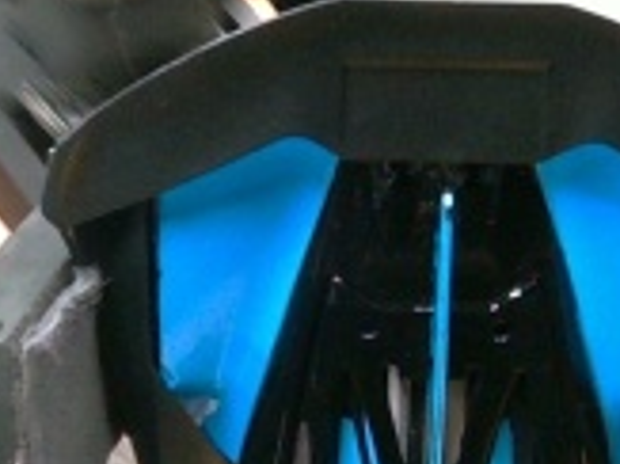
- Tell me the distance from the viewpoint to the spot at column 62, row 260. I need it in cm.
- It's roughly 7.7 centimetres from the lens.
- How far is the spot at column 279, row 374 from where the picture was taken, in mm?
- Somewhere near 80 millimetres.
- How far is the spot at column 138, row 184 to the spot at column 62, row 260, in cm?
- I'd say 1.2 centimetres.
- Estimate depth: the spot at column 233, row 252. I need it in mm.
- Depth: 77 millimetres.
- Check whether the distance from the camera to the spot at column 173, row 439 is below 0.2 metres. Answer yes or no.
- Yes.
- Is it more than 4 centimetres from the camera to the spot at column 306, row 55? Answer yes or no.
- Yes.
